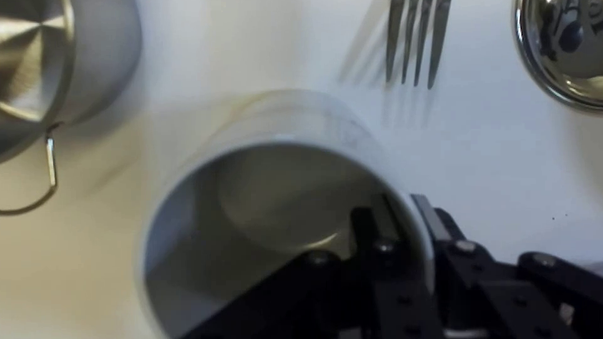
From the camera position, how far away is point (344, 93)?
209 millimetres

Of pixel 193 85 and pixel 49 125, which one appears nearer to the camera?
pixel 49 125

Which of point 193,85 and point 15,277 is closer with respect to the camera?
point 193,85

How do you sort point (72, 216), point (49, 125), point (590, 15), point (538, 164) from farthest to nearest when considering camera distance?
point (72, 216), point (538, 164), point (590, 15), point (49, 125)

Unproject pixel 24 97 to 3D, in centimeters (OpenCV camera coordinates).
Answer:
(-12.7, -3.3, 21.4)

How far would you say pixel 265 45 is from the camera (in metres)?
0.205

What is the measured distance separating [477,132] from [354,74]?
63 mm

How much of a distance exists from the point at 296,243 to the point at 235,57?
0.303ft

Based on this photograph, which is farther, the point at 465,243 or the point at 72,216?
the point at 72,216

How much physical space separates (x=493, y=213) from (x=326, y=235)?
0.082 metres

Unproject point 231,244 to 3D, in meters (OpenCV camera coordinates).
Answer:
(-0.032, 0.034, 0.209)

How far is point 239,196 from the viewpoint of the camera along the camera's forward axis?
0.219 meters

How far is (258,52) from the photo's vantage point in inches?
8.12

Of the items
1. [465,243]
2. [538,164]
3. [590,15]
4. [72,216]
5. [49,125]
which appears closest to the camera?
[465,243]

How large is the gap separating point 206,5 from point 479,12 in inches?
4.65

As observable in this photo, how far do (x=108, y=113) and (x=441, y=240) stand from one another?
0.163 meters

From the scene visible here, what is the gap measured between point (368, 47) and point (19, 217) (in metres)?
0.191

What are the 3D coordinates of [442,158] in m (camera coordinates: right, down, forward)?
(0.066, -0.005, 0.214)

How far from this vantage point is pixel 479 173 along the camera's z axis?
0.704ft

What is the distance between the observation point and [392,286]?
103mm

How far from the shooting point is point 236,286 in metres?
0.186

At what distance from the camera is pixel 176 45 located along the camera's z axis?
208 millimetres

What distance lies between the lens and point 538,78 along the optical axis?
201mm
